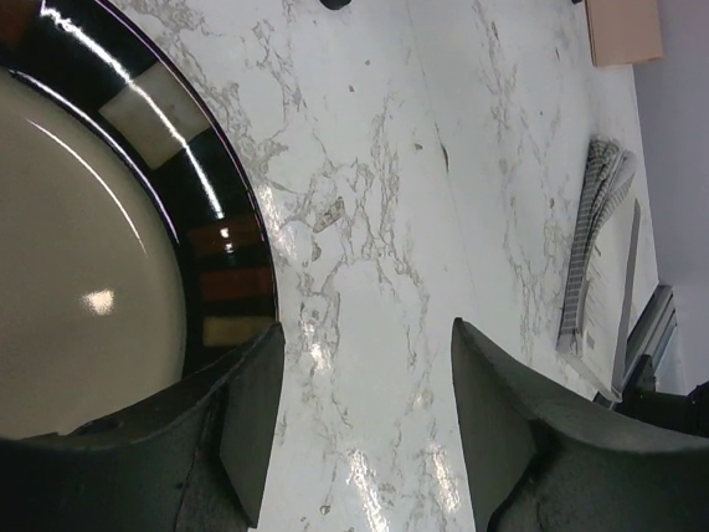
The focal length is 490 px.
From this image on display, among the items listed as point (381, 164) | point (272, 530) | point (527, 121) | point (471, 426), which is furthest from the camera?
point (527, 121)

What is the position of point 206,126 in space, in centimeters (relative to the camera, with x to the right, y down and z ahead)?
(-5.2, -4.9, 17.4)

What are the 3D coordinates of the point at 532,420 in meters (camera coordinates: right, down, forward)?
(0.028, 0.024, 0.074)

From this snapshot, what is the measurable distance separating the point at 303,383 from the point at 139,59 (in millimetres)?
151

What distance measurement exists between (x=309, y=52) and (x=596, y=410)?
0.217m

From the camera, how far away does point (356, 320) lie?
0.857ft

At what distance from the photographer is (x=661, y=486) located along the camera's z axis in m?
0.045

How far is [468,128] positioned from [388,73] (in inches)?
3.53

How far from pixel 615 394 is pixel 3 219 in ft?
1.917

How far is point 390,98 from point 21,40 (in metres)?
0.188

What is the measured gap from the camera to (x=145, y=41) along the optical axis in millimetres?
159

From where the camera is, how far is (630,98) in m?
0.651

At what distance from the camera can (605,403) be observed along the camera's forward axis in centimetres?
54.6

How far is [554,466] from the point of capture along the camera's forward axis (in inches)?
2.53

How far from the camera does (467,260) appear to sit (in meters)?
0.342

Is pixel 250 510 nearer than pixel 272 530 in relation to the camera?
Yes

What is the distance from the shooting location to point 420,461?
296mm

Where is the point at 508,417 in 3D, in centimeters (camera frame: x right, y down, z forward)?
(2.7, 2.7, 8.5)

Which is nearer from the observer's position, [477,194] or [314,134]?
[314,134]

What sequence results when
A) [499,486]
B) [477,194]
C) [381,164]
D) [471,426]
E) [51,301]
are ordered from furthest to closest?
[477,194], [381,164], [51,301], [471,426], [499,486]

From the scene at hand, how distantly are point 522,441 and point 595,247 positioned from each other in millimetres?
470

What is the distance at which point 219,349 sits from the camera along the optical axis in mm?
182

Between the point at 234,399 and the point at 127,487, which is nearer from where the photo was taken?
the point at 127,487
